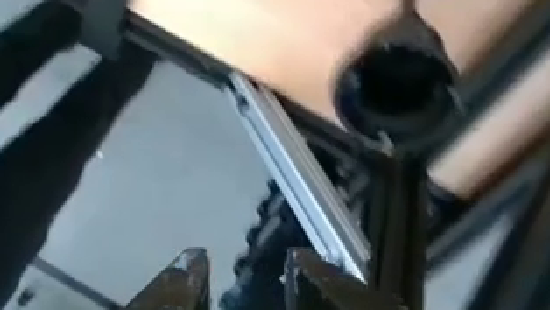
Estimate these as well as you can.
[request] is the camera less than 20 centimetres away from the spot at <447, 181>
[reply] No
[request] which one is more distant the spot at <393, 100> or the spot at <310, 121>
[reply] spot at <310, 121>
[request] Could you estimate how far the spot at <16, 176> is from the camera? [cm] Number only.
[reply] 83.4
[request] What's the distance from my viewpoint to the spot at <410, 254>? [cm] Number only.
[reply] 32.7
